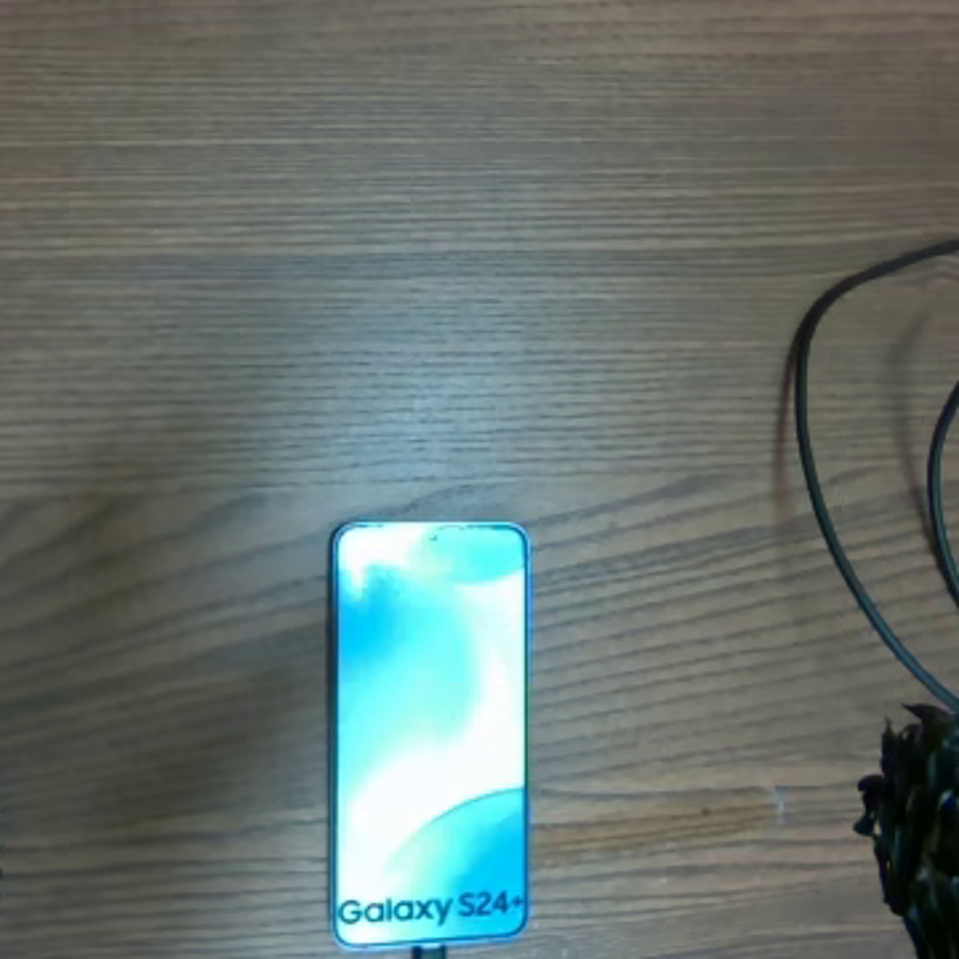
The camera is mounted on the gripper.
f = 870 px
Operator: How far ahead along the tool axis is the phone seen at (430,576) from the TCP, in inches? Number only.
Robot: 8.2
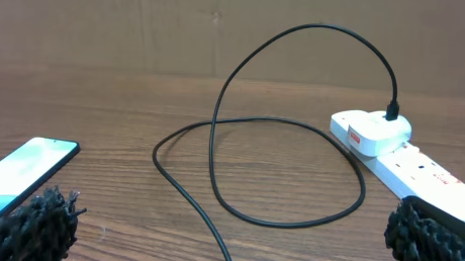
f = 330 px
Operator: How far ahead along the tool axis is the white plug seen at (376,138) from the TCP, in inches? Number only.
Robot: 9.6
